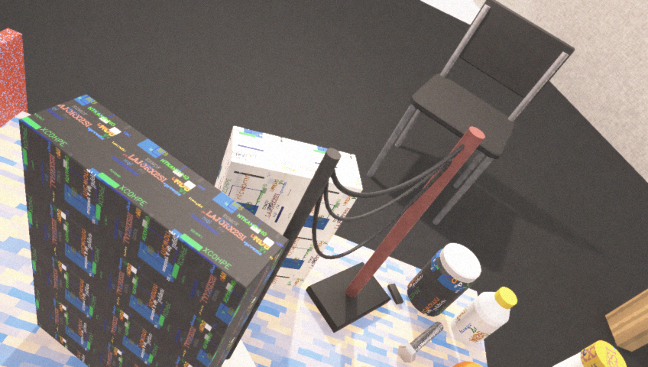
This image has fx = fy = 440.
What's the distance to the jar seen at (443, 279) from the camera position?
0.667 meters
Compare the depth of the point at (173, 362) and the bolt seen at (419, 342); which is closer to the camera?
The point at (173, 362)
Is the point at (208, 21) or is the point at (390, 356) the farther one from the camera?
The point at (208, 21)
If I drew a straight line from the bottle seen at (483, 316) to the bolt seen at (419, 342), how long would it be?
0.107 meters
